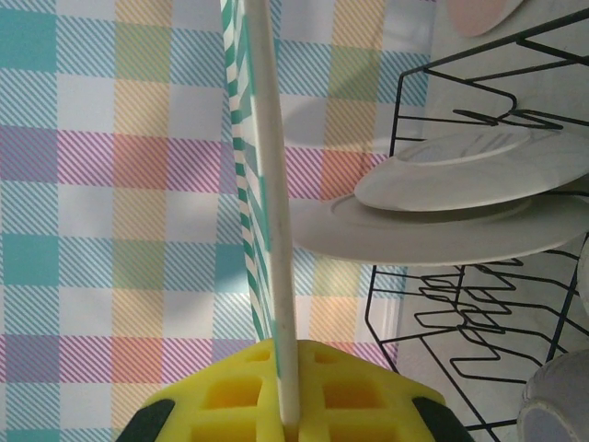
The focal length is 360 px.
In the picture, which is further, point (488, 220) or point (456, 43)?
point (456, 43)

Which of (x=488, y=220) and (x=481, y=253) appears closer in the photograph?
(x=481, y=253)

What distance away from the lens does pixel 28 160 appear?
586 mm

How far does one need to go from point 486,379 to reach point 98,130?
2.166 feet

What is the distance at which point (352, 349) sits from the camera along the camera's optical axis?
2.231ft

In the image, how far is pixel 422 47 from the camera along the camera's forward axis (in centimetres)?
61.9

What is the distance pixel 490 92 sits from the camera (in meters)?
0.44

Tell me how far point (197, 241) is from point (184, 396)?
58.3cm

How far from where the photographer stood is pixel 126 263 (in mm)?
623

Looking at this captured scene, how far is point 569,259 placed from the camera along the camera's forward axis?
0.32 m

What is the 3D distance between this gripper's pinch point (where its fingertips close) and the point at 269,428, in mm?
37

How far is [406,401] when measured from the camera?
6.2 centimetres

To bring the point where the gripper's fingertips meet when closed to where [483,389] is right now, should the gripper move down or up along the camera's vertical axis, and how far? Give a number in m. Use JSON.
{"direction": "down", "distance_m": 0.161}

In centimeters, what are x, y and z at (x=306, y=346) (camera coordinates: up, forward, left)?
(-2.9, 8.4, -0.4)

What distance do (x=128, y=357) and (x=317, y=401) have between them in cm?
68.6

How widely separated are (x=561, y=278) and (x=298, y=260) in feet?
1.31

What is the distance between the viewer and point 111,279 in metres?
0.62

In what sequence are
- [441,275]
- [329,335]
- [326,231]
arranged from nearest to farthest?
[326,231], [441,275], [329,335]

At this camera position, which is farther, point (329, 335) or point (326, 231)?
point (329, 335)

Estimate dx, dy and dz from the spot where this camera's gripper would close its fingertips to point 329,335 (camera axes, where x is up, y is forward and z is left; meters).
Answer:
(-0.176, 0.580, -0.075)

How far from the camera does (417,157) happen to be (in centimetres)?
32.4

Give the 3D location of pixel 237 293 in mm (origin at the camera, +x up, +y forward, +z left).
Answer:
(-127, 648, 92)

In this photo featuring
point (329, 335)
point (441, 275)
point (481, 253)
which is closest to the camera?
point (481, 253)

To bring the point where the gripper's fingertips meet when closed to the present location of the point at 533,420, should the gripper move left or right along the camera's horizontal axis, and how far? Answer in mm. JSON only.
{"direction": "right", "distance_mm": 159}

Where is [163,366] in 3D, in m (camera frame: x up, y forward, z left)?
(-0.261, 0.653, 0.229)

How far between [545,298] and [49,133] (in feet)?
2.34

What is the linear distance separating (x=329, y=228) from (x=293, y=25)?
1.464 feet
